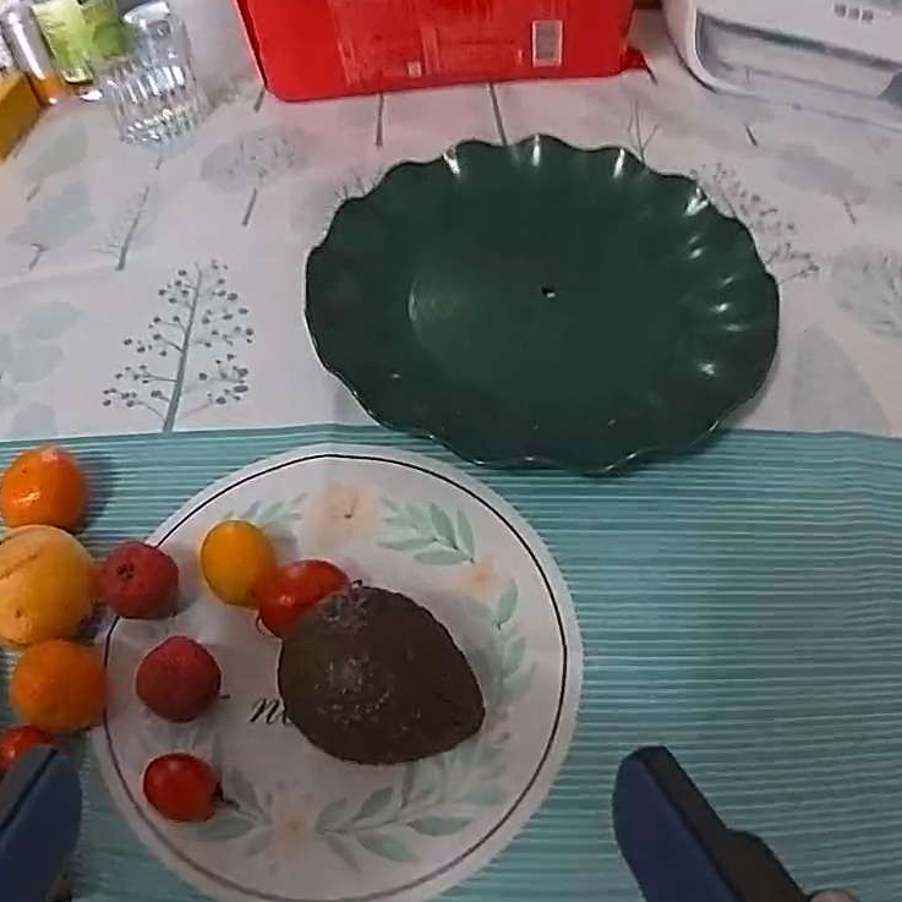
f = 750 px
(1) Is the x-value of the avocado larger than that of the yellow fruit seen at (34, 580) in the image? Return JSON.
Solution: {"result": "yes"}
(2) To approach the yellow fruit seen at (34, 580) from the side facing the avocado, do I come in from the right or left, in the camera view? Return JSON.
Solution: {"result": "right"}
